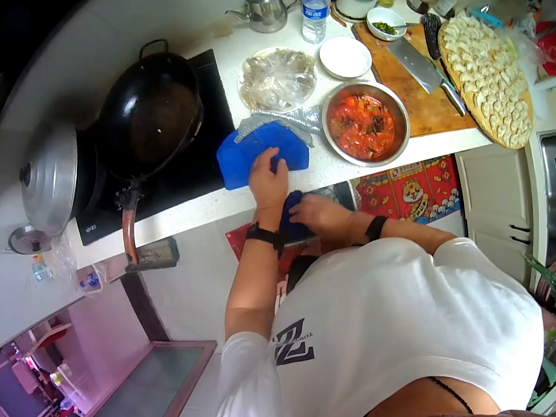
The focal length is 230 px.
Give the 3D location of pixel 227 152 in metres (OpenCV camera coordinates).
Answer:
(-0.132, -0.146, 0.591)

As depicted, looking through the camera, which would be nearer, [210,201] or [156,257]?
[210,201]

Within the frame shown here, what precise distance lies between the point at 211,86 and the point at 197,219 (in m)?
0.611

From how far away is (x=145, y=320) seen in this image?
165.1 centimetres

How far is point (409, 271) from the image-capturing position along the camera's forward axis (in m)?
0.229

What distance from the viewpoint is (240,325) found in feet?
1.159

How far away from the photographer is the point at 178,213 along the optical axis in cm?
64.4

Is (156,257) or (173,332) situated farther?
(173,332)

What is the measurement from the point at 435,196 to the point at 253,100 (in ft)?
4.360

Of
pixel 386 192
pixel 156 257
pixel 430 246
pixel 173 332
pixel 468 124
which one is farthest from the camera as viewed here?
pixel 173 332

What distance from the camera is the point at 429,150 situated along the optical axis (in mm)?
561

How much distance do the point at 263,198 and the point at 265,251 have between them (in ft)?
0.348

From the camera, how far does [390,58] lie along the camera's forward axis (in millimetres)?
506

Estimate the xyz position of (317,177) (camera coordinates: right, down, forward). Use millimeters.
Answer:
(101, -79, 588)

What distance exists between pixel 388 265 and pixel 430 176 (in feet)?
4.438

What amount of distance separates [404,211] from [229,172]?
1169 millimetres

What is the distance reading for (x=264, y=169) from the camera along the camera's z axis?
469 millimetres

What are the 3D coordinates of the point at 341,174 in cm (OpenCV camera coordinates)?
(16.2, -8.8, 58.4)

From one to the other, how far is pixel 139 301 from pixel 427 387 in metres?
2.078

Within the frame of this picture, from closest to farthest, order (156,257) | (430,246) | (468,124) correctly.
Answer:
(430,246)
(468,124)
(156,257)

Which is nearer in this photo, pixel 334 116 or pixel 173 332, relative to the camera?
pixel 334 116

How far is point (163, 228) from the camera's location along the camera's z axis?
64.6 cm

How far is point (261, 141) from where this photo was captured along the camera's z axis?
578 mm
